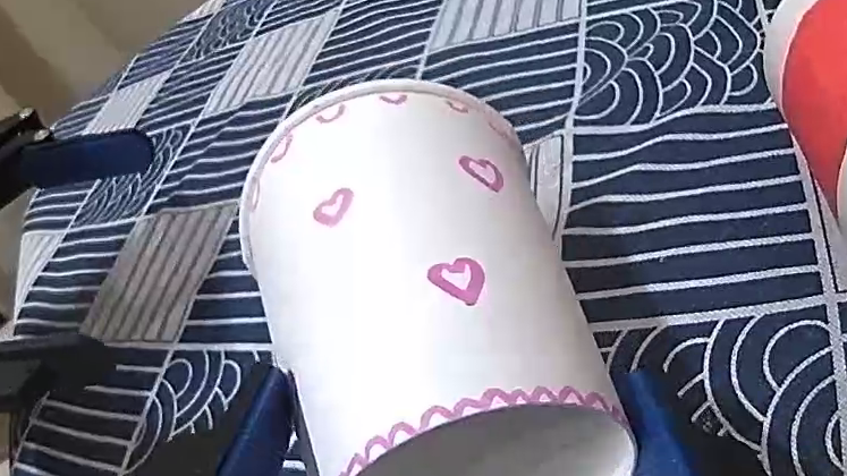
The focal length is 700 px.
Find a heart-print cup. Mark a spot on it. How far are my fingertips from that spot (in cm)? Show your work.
Where the fingertips would meet: pixel (450, 393), depth ≈ 12.9 cm
Heart-print cup: pixel (464, 438), depth ≈ 9.5 cm
Ahead = object depth - fingertip depth = 9.5 - 12.9 = -3.4 cm
Right of the fingertips ≈ 0.2 cm
Down from the fingertips ≈ -0.3 cm
Distance = √(ahead² + right² + down²) = √((-3.4)² + 0.2² + (-0.3)²) = 3.4 cm
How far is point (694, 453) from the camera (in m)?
0.091
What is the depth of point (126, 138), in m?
0.242
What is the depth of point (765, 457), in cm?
13.1
